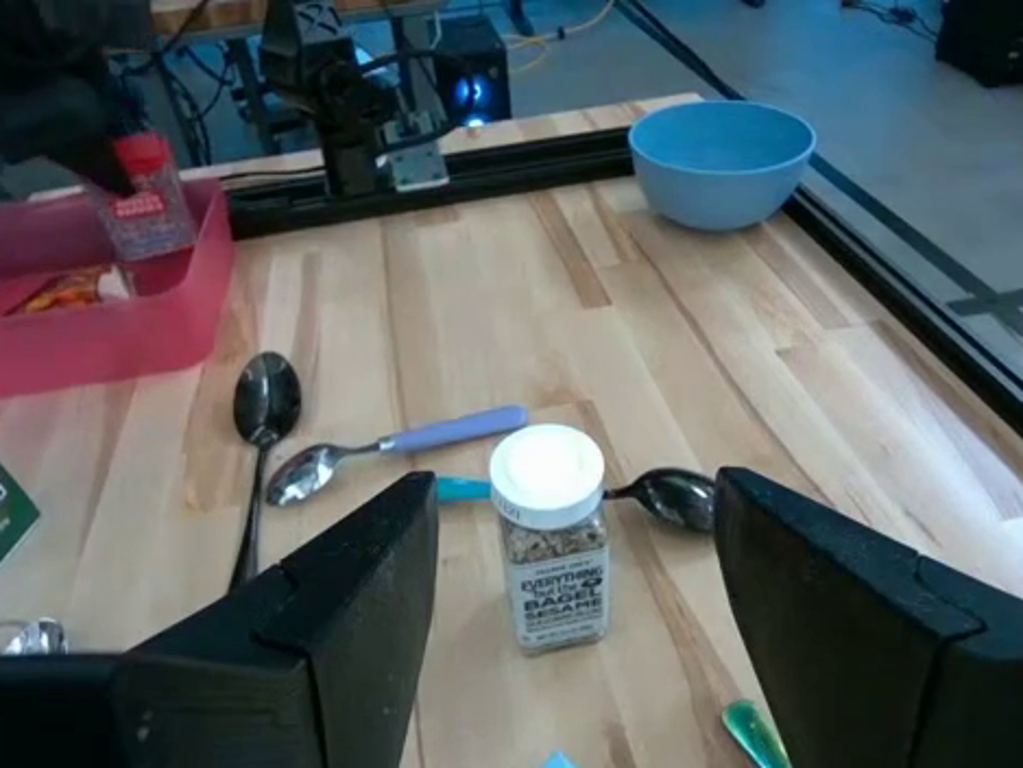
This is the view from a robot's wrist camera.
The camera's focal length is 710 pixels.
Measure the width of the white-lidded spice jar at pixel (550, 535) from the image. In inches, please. Around 1.6 in.
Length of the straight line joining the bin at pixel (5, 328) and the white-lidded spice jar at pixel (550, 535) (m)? Around 0.406 m.
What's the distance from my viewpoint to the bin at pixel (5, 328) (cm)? Around 45.9 cm.
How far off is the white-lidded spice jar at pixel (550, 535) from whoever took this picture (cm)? Around 27.5 cm.
